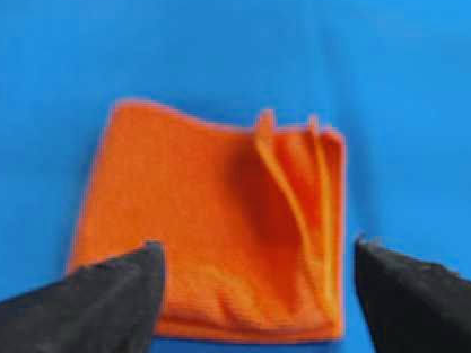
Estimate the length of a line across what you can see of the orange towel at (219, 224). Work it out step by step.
Real size ~ 15.0 cm
Edges: (79, 214), (344, 233)
Size in pixels = sqrt((344 - 79)**2 + (233 - 214)**2) = 266 px
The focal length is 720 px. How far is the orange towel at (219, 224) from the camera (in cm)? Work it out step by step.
Distance = focal length * real size / size in pixels = 720 * 15.0 / 266 = 40.6 cm
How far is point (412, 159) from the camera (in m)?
0.440
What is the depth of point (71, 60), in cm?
49.4
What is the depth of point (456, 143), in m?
0.449
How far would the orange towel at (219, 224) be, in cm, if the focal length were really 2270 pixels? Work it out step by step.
Distance = focal length * real size / size in pixels = 2270 * 15.0 / 266 = 128.0 cm
